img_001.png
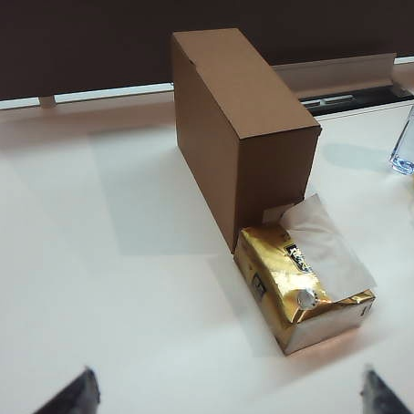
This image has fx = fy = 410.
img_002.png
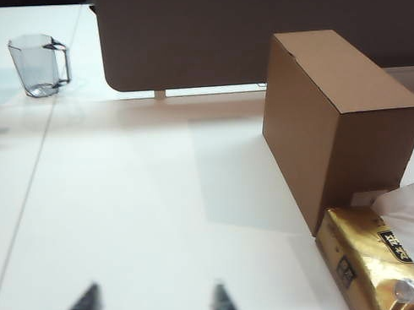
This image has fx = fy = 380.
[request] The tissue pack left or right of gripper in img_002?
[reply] right
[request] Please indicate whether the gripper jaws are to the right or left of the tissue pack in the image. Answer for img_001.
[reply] left
